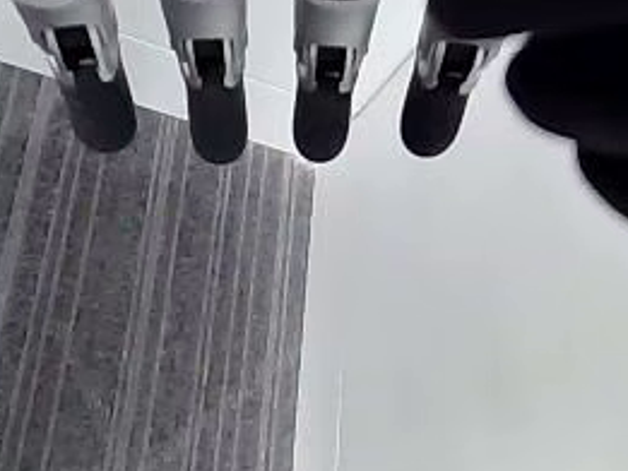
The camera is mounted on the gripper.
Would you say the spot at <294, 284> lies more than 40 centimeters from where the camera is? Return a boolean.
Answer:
True
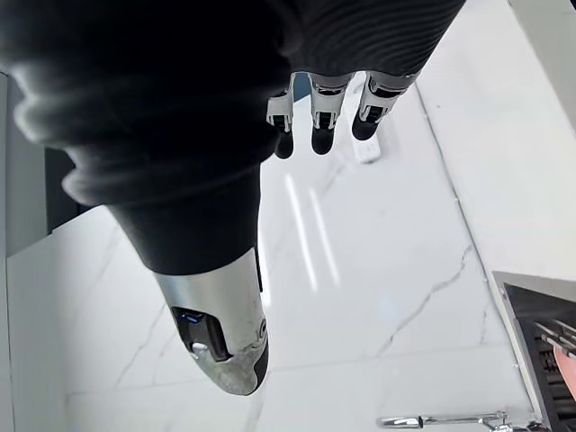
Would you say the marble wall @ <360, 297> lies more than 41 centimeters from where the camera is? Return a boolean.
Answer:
True
